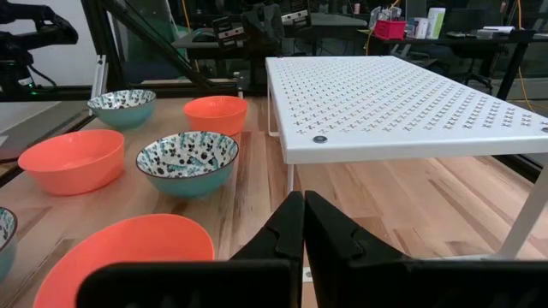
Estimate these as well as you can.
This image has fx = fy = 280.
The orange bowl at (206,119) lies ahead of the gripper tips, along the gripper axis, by 365 millimeters.
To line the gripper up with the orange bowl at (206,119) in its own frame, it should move 133 millimeters to the left and 54 millimeters down.
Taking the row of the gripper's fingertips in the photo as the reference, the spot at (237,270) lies below it.
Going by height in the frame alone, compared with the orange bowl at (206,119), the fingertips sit lower.
